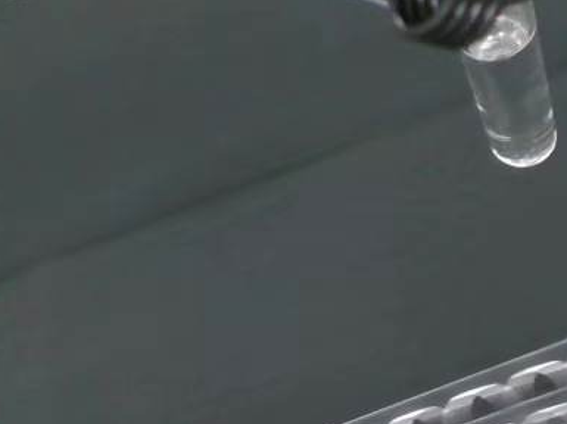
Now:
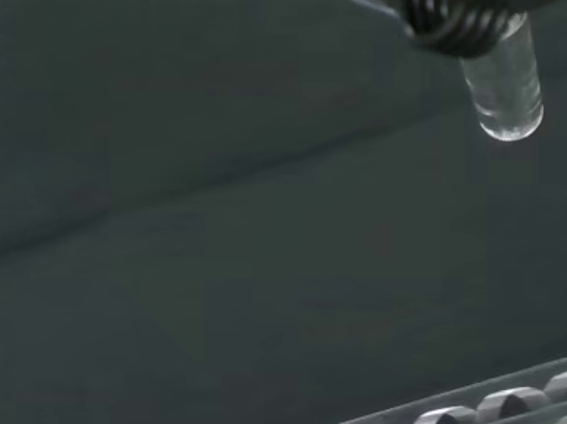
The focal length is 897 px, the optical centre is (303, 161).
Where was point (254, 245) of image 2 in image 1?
[172, 285]
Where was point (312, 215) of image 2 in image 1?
[228, 251]
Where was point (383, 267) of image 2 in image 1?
[297, 296]
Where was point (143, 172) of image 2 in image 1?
[61, 223]
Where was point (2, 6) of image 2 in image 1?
out of view
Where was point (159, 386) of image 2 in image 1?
out of view
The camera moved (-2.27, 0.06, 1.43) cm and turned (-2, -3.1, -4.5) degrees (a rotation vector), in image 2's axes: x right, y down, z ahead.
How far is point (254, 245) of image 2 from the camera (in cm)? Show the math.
Match in image 1: (172, 285)
Lens distortion: small
Corrected for the turn = (172, 285) rotated by (2, 3.1, 4.5) degrees = (214, 244)
Parallax in x = 214 − 254 = -40 px
Pixels from centre = 214 − 303 = -89 px
Depth = (focal length × move right − pixels from centre × move ahead) / parallax = (897 × (-2.27) − (-89) × 1.43) / (-40) = (-2036.19 − (-127.27)) / (-40) = -1908.92 / (-40) = 47.7 cm
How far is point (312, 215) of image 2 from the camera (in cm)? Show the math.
Match in image 1: (228, 251)
Lens distortion: small
Corrected for the turn = (228, 251) rotated by (2, 3.1, 4.5) degrees = (271, 215)
Parallax in x = 271 − 312 = -41 px
Pixels from centre = 271 − 303 = -32 px
Depth = (focal length × move right − pixels from centre × move ahead) / parallax = (897 × (-2.27) − (-32) × 1.43) / (-41) = (-2036.19 − (-45.76)) / (-41) = -1990.43 / (-41) = 48.5 cm
